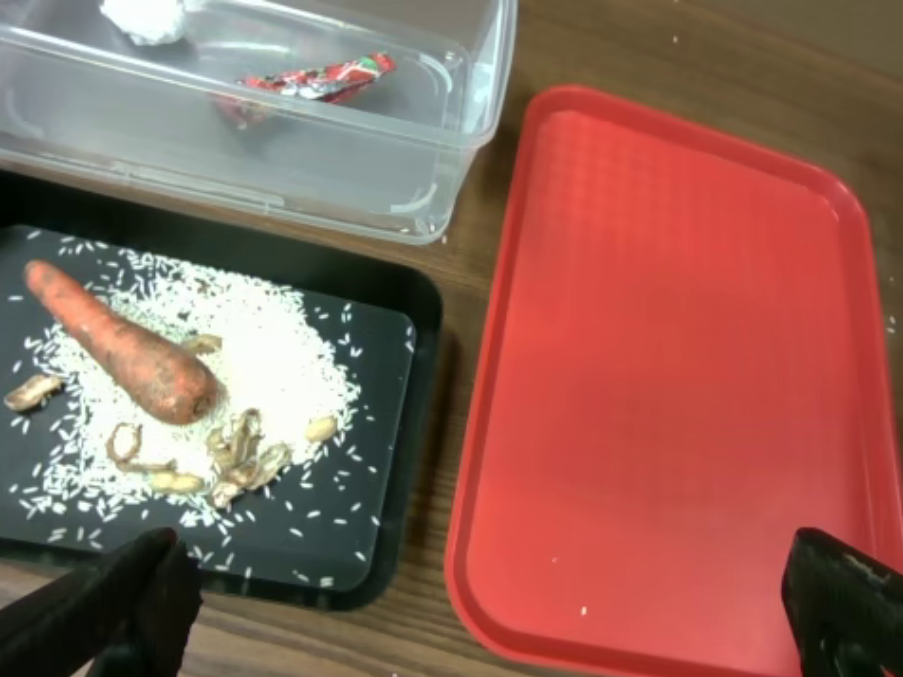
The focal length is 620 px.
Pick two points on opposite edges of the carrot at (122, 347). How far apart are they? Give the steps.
True size ≈ 12.7 cm
Edges: (26, 275), (208, 412)
Apparent size = √((208 − 26)² + (412 − 275)²) = 228 px
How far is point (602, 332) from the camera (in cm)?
41.5
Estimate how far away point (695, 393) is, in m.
0.415
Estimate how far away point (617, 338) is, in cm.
41.6
